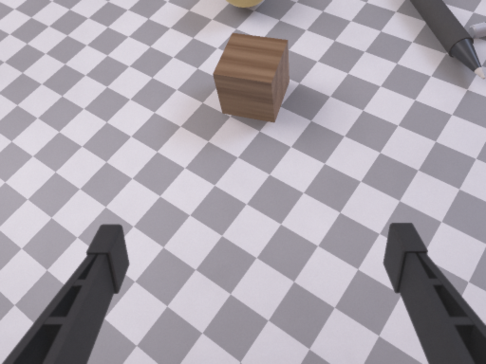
how far forward must the claw go to be level with the marker at <449, 32>
Measure in centimetres. Return JSON.
=> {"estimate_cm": 15.3}
left or right for the marker at <449, 32>
Return JSON.
=> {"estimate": "right"}
Test item: indicate whether point <158, 345> is located left or right of the gripper. Return JSON.
=> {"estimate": "left"}
how much do we translate the arm in the plane perpendicular to the gripper's axis to target the block
Measure in centimetres. Return JSON. Use signs: + is right and up.
=> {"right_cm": -0.1, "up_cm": 2.7}
